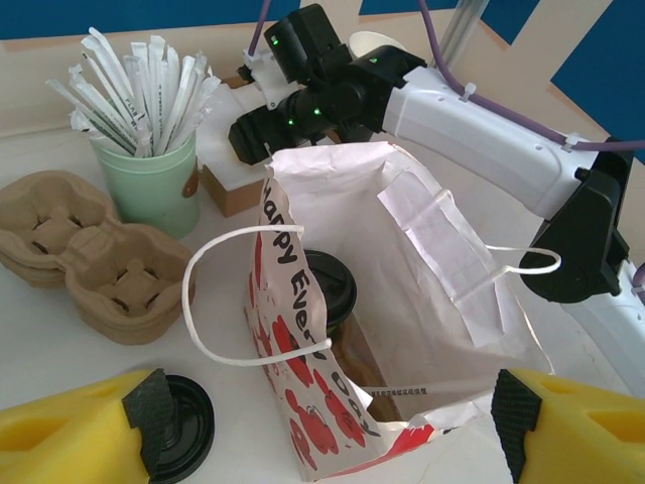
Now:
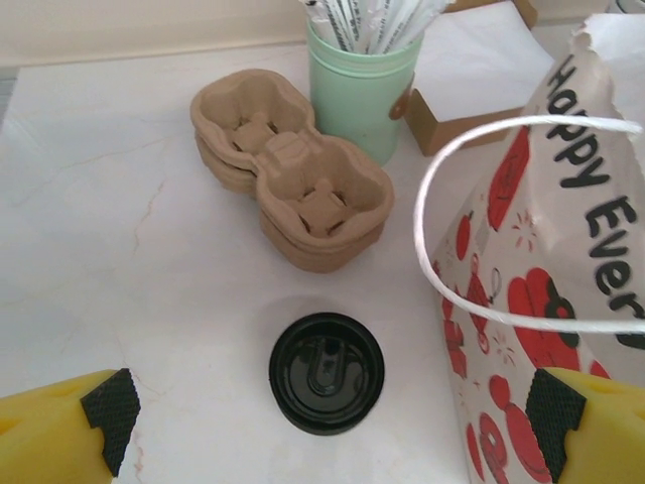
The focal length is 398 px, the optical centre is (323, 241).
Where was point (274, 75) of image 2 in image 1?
[67, 174]
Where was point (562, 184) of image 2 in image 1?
[278, 260]
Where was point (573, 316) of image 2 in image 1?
[298, 345]
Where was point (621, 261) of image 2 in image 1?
[303, 310]
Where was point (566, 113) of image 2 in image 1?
[273, 216]
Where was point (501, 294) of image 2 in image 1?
[271, 334]
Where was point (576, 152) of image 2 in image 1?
[282, 240]
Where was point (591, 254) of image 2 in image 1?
[294, 306]
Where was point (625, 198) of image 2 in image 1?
[303, 270]
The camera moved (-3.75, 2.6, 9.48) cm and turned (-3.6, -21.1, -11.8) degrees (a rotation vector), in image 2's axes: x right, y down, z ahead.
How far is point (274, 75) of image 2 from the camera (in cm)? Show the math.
Same point in image 1: (67, 174)
Lens distortion: small
With the camera's turn undone = (67, 174) rotated by (3.6, 21.1, 11.8) degrees = (256, 128)
Shift in y = 128 - 75 = 53 px
Pixels from centre = 128 - 241 = -113 px
Depth = (focal length · move down - pixels from centre · move ahead) / shift = (398 · 2.6 - (-113) · 9.48) / 53 = (1034.8 - (-1071.24)) / 53 = 2106.04 / 53 = 39.7 cm
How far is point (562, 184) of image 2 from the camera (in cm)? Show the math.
Same point in image 1: (278, 260)
Lens distortion: small
With the camera's turn undone = (278, 260) rotated by (3.6, 21.1, 11.8) degrees = (426, 241)
Shift in x = 426 - 562 = -136 px
Pixels from centre = 426 - 323 = 103 px
Depth = (focal length · move right - pixels from centre · move ahead) / shift = (398 · (-3.75) - 103 · 9.48) / (-136) = (-1492.5 - 976.44) / (-136) = -2468.94 / (-136) = 18.2 cm
